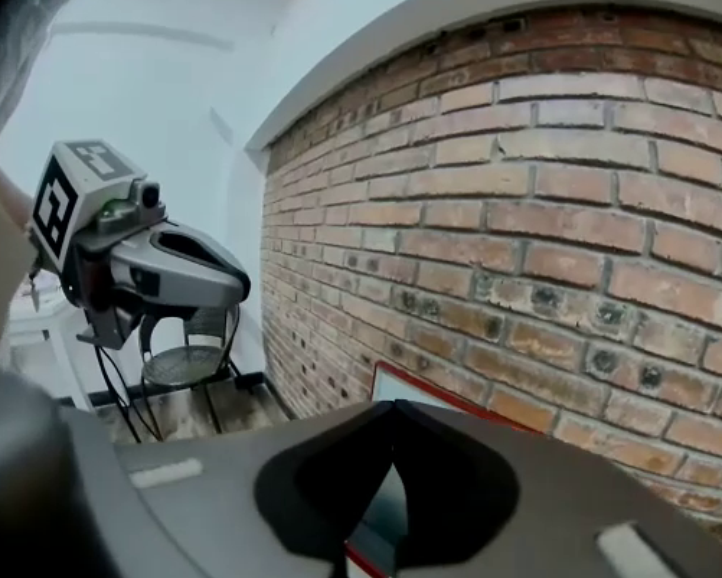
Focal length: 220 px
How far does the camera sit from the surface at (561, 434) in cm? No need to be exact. 21 cm.
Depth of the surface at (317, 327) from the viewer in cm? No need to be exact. 75 cm.
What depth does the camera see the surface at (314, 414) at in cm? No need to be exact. 86 cm.
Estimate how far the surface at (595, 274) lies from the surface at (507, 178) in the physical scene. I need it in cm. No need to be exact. 20 cm.
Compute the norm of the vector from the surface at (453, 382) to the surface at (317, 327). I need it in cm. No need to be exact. 50 cm.
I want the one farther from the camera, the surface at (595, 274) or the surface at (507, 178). The surface at (507, 178).
